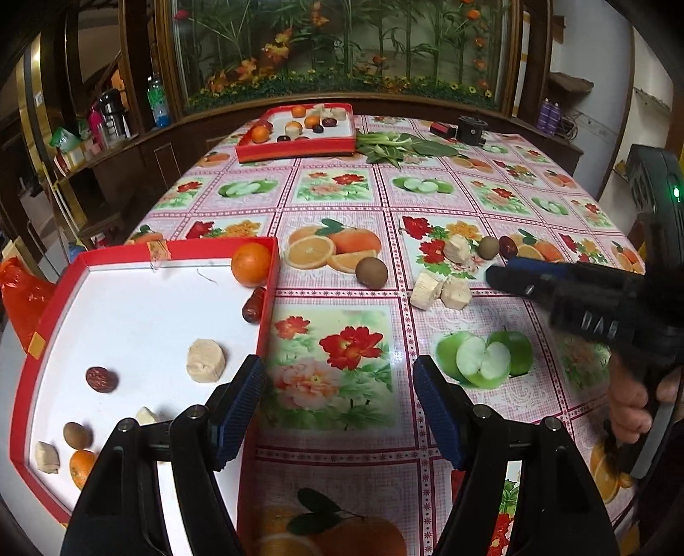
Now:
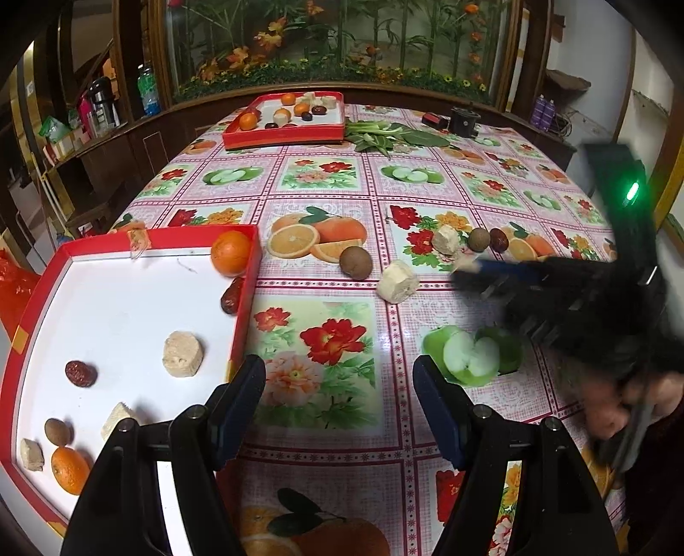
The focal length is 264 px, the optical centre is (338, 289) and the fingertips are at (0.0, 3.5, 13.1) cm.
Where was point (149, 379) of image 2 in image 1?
[172, 384]
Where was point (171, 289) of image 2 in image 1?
[192, 299]
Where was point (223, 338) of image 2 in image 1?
[246, 345]
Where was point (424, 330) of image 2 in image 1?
[437, 336]
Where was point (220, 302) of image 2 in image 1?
[242, 311]
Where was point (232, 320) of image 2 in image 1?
[255, 328]
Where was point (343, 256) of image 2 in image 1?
[359, 266]
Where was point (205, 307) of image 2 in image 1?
[226, 316]
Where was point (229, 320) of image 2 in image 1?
[251, 328]
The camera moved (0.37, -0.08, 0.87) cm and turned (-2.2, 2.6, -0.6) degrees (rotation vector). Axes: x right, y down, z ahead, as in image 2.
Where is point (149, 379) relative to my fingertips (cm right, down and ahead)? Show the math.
In image 1: (172, 384)
Lens distortion: too large to triangulate
Depth ~ 13.3 cm
Right of the camera ~ -12.5 cm
Down from the camera ~ 5.9 cm
Offset = (right, down, depth) - fingertips = (-12.5, 5.9, 13.3) - (0.0, 3.5, 13.1) = (-12.5, 2.4, 0.2) cm
Between the fingers? no
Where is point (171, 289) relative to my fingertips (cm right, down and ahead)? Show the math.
In image 1: (192, 299)
Lens distortion: too large to triangulate
Depth ~ 18.0 cm
Right of the camera ~ -13.3 cm
Down from the camera ~ 0.0 cm
Offset = (right, down, depth) - fingertips = (-13.3, 0.0, 18.0) - (0.0, 3.5, 13.1) = (-13.3, -3.5, 4.9) cm
Between the fingers? no
